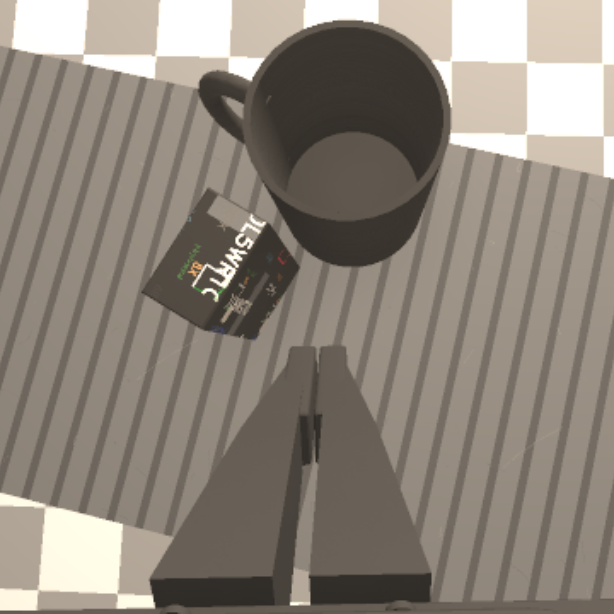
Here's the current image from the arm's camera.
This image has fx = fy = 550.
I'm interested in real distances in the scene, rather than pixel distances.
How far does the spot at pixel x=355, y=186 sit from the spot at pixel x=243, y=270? Roughly 120 mm.
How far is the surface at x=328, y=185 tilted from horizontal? Roughly 0°.
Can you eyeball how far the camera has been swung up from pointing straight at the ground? Roughly 8°.
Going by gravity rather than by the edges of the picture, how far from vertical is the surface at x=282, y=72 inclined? Roughly 0°.
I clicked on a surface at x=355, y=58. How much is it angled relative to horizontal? Roughly 90°.
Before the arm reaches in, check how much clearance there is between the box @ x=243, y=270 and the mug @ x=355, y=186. Roughly 10 mm.
